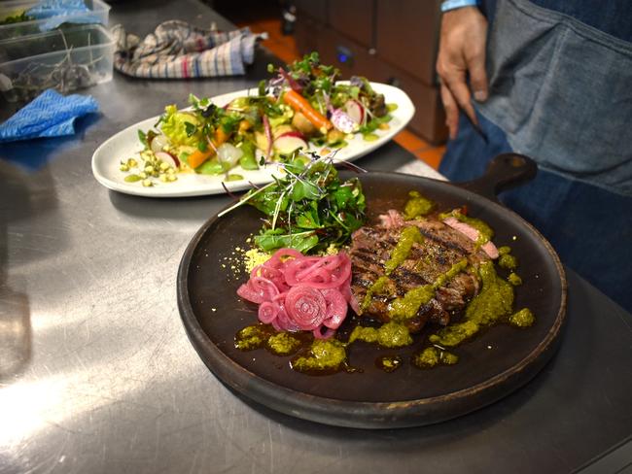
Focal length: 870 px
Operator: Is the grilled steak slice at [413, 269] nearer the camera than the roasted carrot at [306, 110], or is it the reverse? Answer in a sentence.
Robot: Measured from the camera, the closer of the grilled steak slice at [413, 269] and the roasted carrot at [306, 110] is the grilled steak slice.
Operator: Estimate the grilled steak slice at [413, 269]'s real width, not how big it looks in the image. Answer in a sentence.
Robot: The width across the grilled steak slice at [413, 269] works out to 10.3 cm.
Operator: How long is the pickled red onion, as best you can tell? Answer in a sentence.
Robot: Judging from the image, the pickled red onion is about 9.0 cm long.
